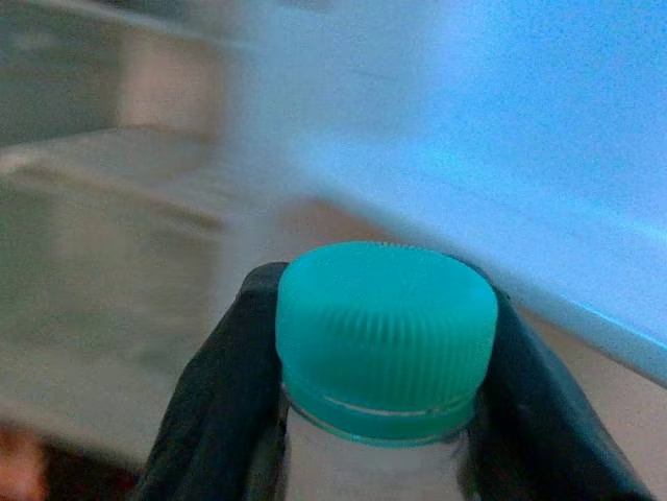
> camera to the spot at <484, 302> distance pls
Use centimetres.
6.4 cm.
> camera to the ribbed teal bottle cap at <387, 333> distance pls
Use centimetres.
5.7 cm.
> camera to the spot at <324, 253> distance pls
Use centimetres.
7.2 cm.
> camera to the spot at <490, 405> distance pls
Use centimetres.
6.1 cm.
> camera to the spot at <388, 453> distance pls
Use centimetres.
6.0 cm.
